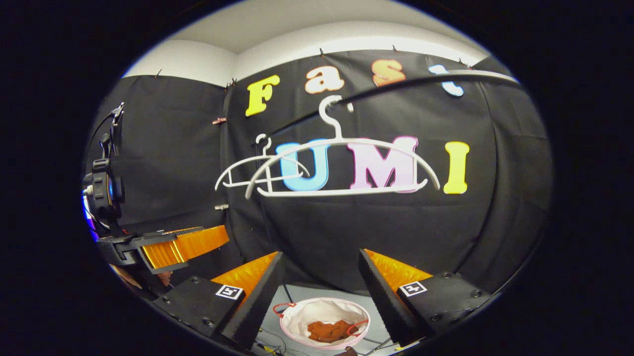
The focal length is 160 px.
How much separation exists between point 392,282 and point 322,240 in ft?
2.647

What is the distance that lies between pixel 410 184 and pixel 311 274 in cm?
87.7

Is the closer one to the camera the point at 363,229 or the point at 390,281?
the point at 390,281

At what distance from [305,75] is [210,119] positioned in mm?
728

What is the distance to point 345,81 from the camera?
68.5cm

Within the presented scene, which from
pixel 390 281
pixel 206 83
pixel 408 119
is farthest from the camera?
pixel 206 83

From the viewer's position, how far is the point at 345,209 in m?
0.766

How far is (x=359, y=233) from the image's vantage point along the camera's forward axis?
75.5 centimetres

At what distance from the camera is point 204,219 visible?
0.826m

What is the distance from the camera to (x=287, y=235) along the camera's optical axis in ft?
2.963

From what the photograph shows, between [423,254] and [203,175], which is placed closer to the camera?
[423,254]

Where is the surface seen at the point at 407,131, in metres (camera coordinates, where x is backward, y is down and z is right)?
(-0.635, -0.277, 0.427)

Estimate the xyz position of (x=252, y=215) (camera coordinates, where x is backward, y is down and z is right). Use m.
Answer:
(-1.001, 0.259, -0.454)

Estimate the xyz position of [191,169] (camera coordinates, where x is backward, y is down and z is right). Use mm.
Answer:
(-761, -89, -799)

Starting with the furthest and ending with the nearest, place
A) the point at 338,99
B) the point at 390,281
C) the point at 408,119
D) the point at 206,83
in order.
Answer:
1. the point at 206,83
2. the point at 408,119
3. the point at 338,99
4. the point at 390,281

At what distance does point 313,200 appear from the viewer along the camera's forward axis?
2.677ft

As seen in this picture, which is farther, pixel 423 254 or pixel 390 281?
pixel 423 254

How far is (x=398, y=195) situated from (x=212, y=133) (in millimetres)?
1223

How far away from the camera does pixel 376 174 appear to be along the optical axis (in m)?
0.709

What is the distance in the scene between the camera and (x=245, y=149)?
3.038 ft

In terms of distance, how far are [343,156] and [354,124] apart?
195mm

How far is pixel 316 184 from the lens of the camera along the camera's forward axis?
0.805m

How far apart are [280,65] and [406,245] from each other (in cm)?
147.9
